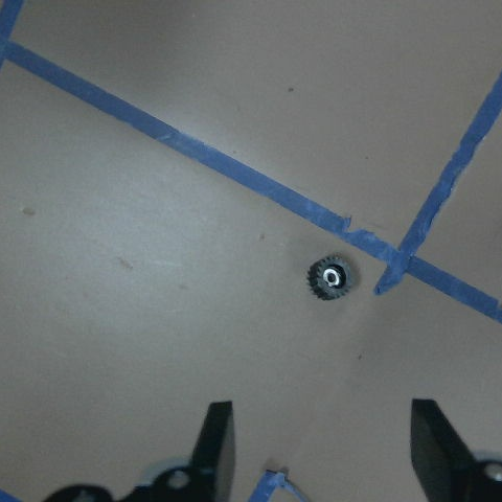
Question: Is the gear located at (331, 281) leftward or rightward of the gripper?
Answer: Right.

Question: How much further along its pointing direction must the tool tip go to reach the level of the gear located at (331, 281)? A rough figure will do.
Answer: 0.10m.

